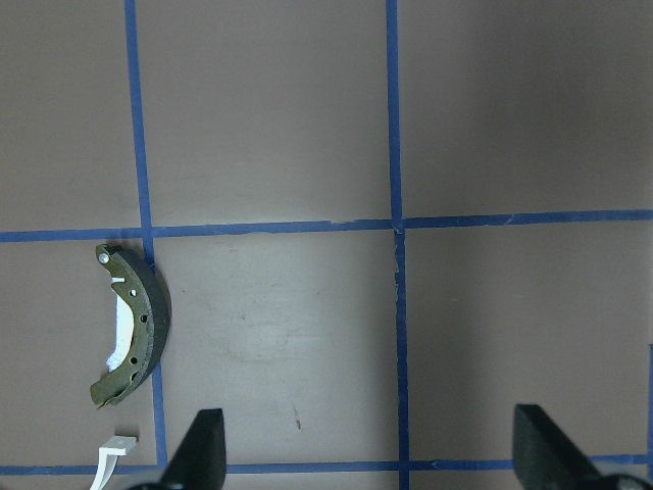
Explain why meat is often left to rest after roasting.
Resting lets the juices settle, so less of them run out when the meat is cut.
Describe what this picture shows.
A curved brake shoe lies on the left of a gray surface marked with a grid of blue lines, with a white object below it and two dark gripper fingers at the bottom edge.
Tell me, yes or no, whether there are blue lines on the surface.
Yes, blue lines cross the surface.
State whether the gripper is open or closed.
The gripper is open, with its two dark fingers spread apart.
Determine whether the brake shoe at (130, 328) is positioned at a distance of less than 60 centimetres from the camera. Reply YES or NO.
YES.
I'd like the distance from the camera to point (147, 67). Roughly is fine. Spell it out.
Forty-four centimetres.
